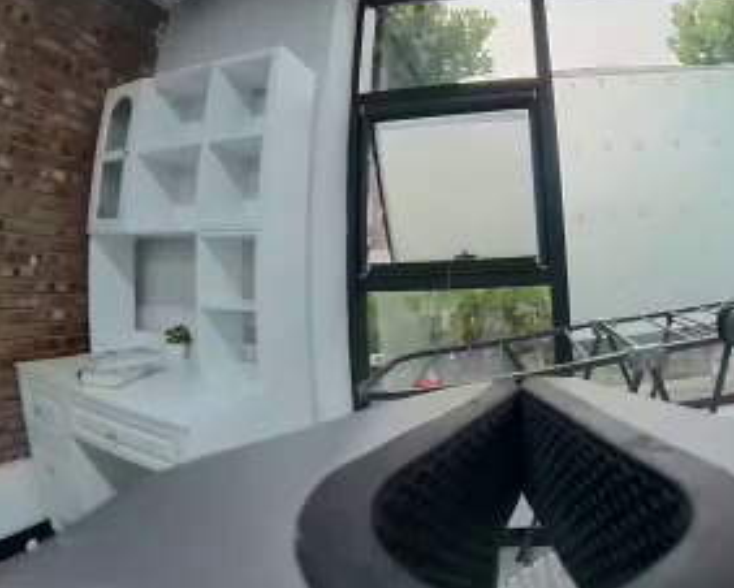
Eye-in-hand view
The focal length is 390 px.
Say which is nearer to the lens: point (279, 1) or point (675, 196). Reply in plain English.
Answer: Between point (279, 1) and point (675, 196), the lens is nearest to point (675, 196).
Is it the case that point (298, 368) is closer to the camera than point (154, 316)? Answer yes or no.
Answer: Yes.
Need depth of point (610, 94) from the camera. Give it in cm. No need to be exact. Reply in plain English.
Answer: In this image, the depth of point (610, 94) is roughly 137cm.
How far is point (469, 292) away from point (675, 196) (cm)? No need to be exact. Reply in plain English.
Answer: The direct distance between point (469, 292) and point (675, 196) works out to 104cm.
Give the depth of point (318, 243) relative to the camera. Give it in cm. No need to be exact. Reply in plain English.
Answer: From the look of it, point (318, 243) is 160cm from the camera.
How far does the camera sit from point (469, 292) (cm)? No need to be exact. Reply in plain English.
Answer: The z-distance from the camera to point (469, 292) is 176cm.
